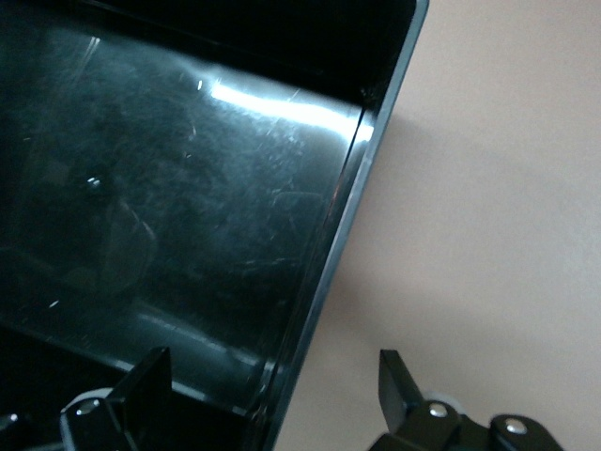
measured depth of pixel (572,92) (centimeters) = 20.7
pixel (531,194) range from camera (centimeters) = 21.2
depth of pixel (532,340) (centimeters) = 21.5
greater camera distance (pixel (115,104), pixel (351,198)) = pixel (115,104)
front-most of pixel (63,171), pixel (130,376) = pixel (130,376)
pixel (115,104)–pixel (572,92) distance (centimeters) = 27.7
